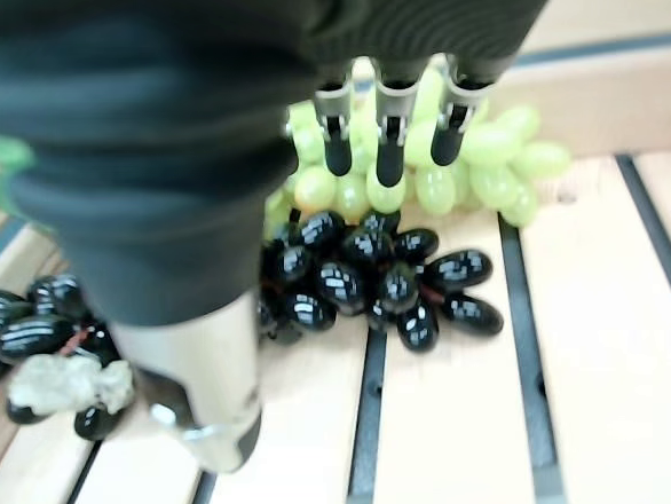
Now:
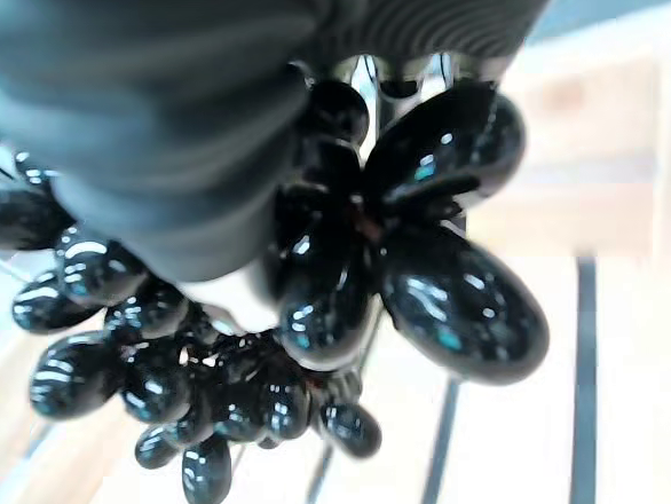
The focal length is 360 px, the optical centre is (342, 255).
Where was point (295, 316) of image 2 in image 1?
moved
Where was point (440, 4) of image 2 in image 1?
on the gripper
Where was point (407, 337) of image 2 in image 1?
moved
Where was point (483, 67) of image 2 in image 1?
on the gripper
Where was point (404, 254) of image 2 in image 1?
moved
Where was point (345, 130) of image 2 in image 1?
moved
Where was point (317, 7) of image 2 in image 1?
on the gripper
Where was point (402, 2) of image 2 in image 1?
on the gripper
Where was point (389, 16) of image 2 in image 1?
on the gripper
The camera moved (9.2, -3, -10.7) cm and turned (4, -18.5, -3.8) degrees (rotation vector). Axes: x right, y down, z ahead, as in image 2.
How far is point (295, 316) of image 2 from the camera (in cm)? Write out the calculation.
Same point in image 1: it moved, so can't triangulate
Depth ≈ 7.9 cm
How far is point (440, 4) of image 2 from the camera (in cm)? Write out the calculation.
Same point in image 1: it moves with the camera, so can't triangulate
Depth ≈ 5.8 cm
